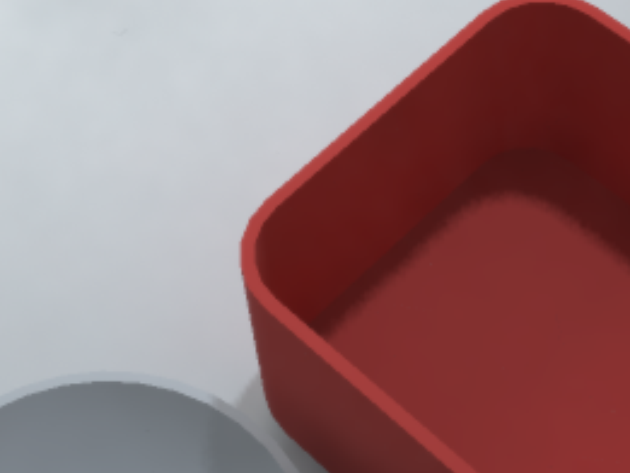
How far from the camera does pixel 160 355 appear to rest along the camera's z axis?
463 millimetres

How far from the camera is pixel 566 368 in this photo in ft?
1.480

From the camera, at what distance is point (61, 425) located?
434 mm

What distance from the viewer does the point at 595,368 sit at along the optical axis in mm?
451

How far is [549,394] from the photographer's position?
0.447 meters

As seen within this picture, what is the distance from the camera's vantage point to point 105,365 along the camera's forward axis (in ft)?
1.518

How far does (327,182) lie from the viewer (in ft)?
1.356
